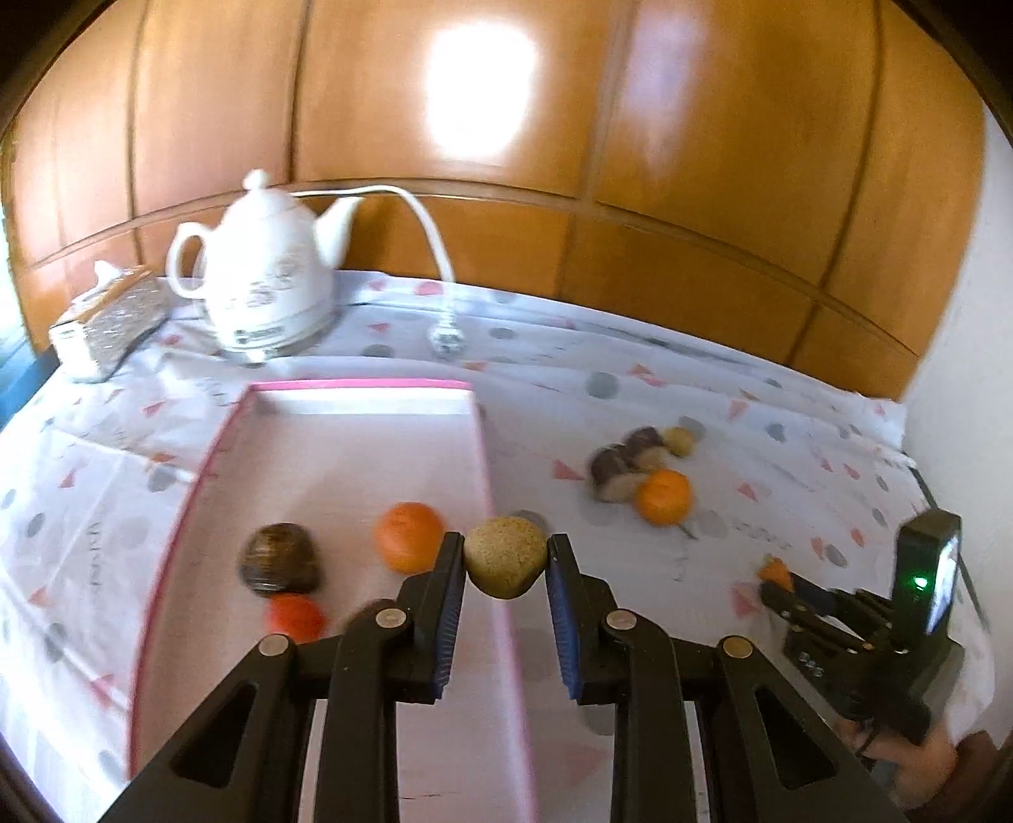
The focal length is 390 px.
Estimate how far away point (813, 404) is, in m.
0.451
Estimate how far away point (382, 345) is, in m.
0.378
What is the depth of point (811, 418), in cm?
37.4
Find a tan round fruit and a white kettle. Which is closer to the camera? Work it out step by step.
Tan round fruit: at (505, 556), depth ≈ 10.4 cm
White kettle: at (260, 273), depth ≈ 28.8 cm
Depths: 10.4 < 28.8
Answer: tan round fruit
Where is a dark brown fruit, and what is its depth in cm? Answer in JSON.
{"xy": [280, 559], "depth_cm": 16.8}
